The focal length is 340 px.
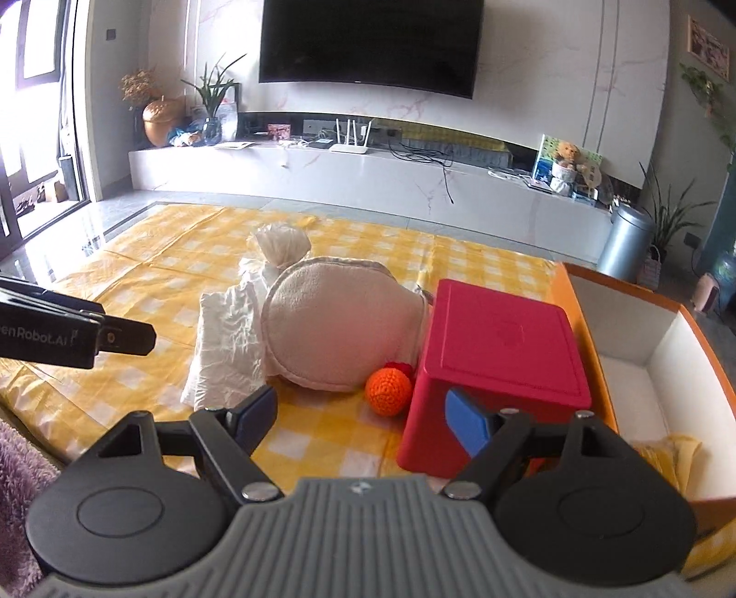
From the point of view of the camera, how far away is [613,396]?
0.33 meters

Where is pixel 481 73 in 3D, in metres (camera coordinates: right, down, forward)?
(0.617, -1.247, 1.426)

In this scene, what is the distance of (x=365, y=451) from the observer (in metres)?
0.28

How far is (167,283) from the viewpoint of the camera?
443 millimetres

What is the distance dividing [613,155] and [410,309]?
199.9 cm

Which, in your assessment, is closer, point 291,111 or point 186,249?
point 186,249

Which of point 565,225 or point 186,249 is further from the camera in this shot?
point 565,225

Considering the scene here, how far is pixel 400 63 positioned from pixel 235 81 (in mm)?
1059

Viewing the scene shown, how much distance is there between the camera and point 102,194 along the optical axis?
6.412 feet

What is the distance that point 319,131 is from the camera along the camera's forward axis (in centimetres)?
185.3

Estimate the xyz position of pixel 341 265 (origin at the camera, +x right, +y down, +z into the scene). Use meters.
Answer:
(-0.022, -0.043, 0.325)

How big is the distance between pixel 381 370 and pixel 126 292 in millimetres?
391

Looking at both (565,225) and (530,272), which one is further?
(565,225)

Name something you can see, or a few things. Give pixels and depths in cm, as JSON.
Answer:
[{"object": "red box", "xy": [497, 349], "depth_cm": 21.5}, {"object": "orange tray", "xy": [644, 340], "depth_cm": 35.7}, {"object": "orange crochet ball", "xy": [389, 391], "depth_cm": 27.9}]

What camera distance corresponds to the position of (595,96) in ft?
4.25

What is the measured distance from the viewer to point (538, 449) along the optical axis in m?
0.08

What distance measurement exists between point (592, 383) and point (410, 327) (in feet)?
0.58

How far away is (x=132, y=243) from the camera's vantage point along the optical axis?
54.2 cm
